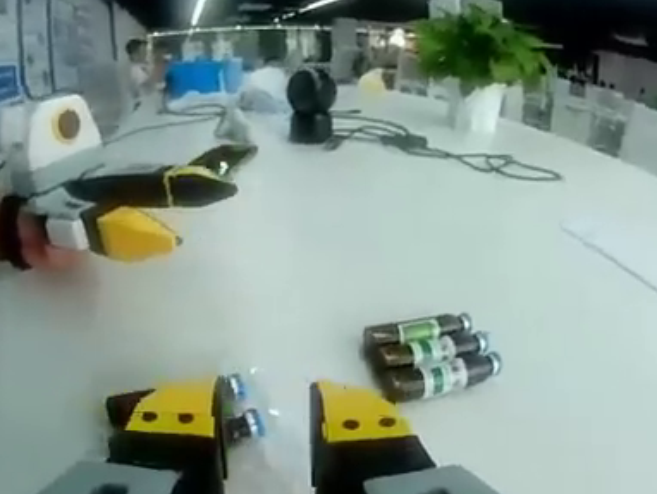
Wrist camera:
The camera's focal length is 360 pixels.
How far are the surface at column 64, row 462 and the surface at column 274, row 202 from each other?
337 mm

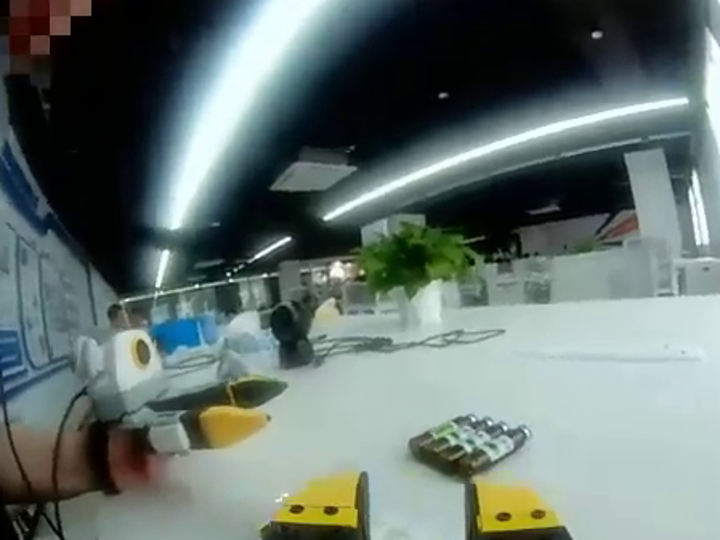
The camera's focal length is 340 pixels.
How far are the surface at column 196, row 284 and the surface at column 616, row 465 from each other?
6487 mm

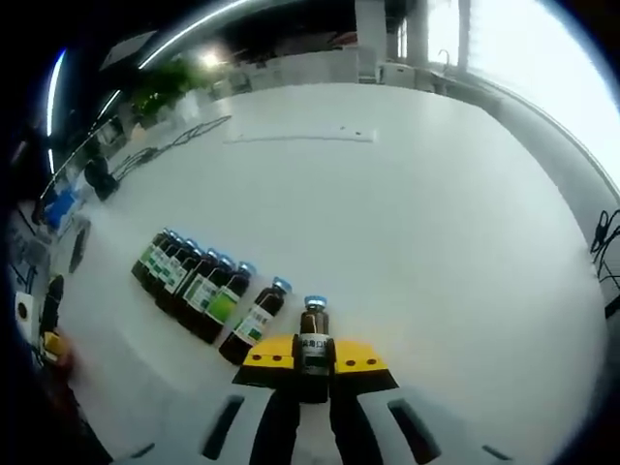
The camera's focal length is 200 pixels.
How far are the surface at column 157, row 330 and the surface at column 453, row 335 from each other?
244 mm

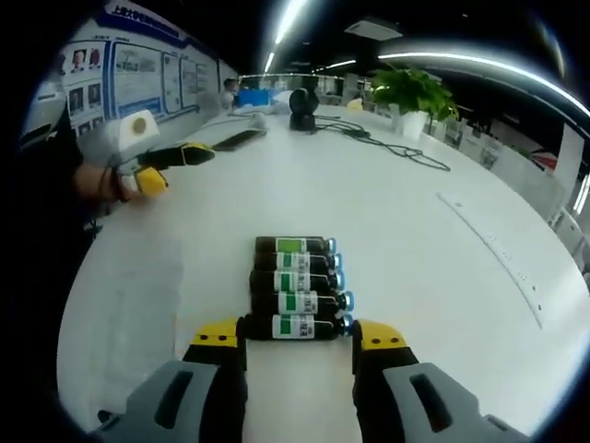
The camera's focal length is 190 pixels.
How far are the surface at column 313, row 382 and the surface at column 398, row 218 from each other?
203 mm

